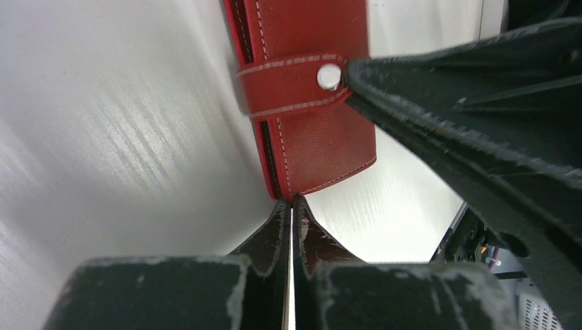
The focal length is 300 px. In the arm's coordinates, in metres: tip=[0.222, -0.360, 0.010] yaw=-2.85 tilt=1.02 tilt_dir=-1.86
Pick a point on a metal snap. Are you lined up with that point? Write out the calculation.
Metal snap: pixel (329, 76)
Where the gripper would land if it went straight down: (284, 201)
Gap right in the picture ~ -0.015 m (as if seen from straight overhead; perspective puts the point's pixel right of the landing spot)
Gap up in the picture ~ 0.054 m
Picture right, in the arm's axes = (cos(yaw), sin(yaw)) = (cos(-2.85), sin(-2.85)) = (-0.958, -0.287)
Picture up, in the arm's axes = (-sin(yaw), cos(yaw)) = (0.287, -0.958)
Move = gap right * picture right + gap up * picture up = -0.015 * (-0.958, -0.287) + 0.054 * (0.287, -0.958) = (0.030, -0.047) m
New position = tip + move = (0.222, -0.360) + (0.030, -0.047) = (0.252, -0.407) m
Distance to move = sqrt(0.030**2 + (-0.047)**2) = 0.056 m
Lined up (within 0.02 m)? 0.056 >= 0.02, so no
